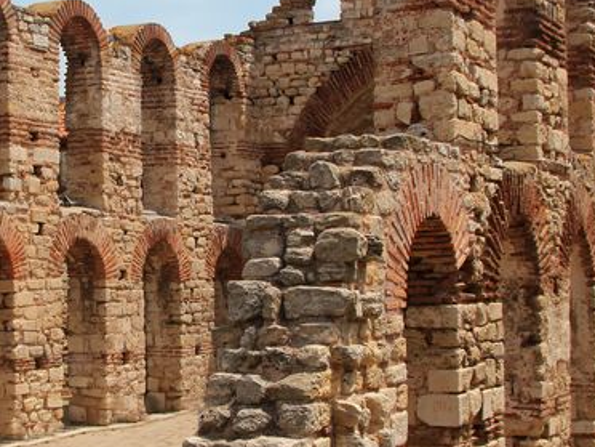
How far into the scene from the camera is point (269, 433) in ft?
27.4

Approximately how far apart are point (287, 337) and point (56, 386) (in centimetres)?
1075

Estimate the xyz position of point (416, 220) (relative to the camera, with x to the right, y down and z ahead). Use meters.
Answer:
(0.93, -0.03, 10.30)

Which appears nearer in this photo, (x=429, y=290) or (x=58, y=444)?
(x=429, y=290)

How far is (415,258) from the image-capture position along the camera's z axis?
11329 millimetres

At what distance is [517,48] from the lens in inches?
546

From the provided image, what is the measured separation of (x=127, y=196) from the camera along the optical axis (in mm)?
20398

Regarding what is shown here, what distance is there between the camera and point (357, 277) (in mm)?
9002

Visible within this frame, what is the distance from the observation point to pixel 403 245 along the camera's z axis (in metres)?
10.0

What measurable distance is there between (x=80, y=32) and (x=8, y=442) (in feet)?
20.6

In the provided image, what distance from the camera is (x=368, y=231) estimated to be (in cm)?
929

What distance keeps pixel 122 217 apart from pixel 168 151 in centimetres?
219

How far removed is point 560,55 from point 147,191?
374 inches

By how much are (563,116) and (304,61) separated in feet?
23.9

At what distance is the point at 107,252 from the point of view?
19.9m

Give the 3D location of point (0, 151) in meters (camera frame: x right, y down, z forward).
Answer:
(-4.16, -1.01, 17.78)

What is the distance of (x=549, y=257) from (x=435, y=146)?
3247 mm

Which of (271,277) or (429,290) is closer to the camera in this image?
(271,277)

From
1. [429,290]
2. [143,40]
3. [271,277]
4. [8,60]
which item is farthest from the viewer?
[143,40]

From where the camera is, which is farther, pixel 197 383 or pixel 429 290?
pixel 197 383

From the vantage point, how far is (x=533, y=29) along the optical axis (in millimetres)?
13830

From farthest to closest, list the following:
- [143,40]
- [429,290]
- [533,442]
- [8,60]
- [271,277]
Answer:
[143,40]
[8,60]
[533,442]
[429,290]
[271,277]

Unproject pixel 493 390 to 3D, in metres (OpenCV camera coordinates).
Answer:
(1.78, 1.52, 12.00)
